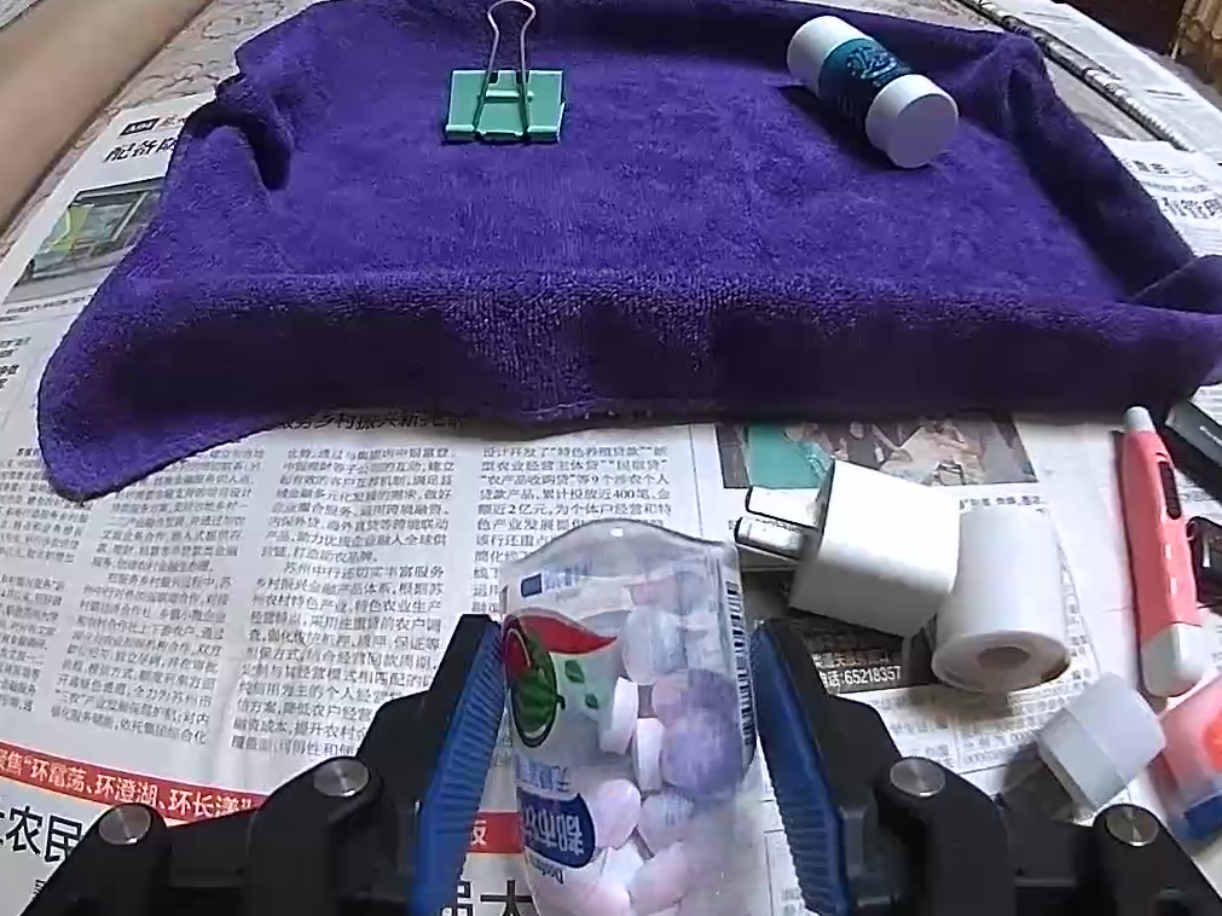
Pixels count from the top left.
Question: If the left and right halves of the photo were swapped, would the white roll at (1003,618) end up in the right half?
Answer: No.

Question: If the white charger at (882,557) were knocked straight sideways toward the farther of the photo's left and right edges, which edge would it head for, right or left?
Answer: Left.

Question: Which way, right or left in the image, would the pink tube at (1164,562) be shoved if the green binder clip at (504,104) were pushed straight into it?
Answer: Right.

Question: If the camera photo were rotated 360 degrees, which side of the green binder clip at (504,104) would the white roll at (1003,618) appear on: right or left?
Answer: Right.

